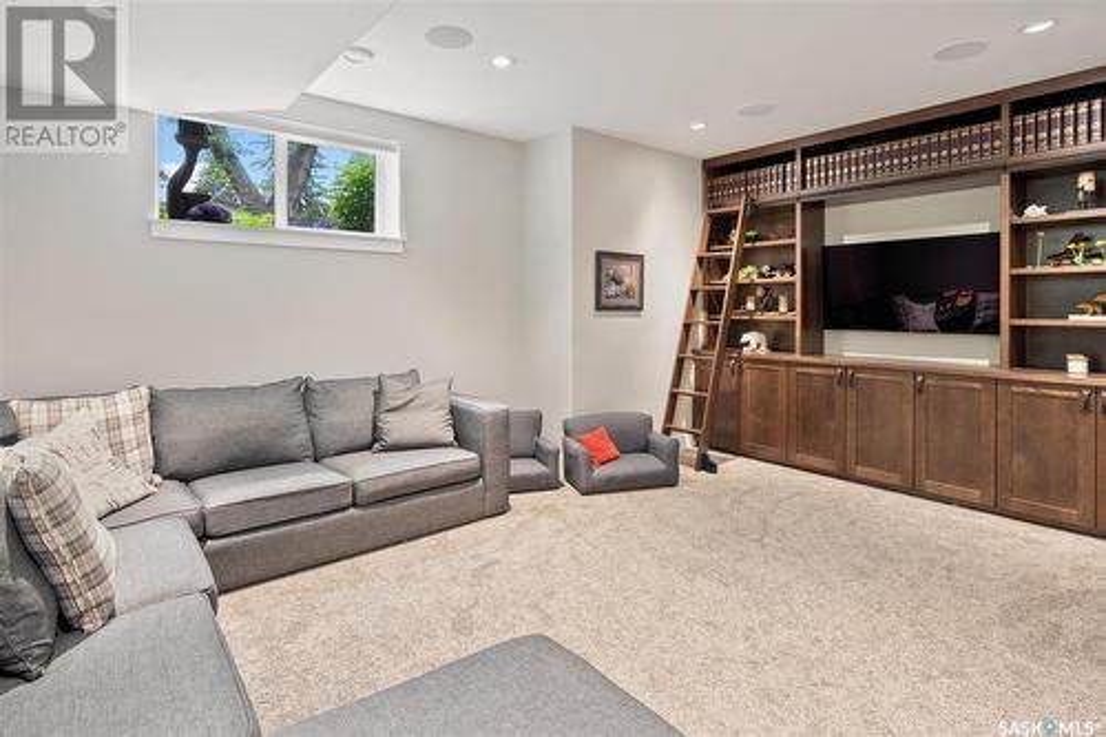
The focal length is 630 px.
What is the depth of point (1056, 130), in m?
3.785
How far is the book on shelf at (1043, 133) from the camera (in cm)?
383.7
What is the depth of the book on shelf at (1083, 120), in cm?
368.2
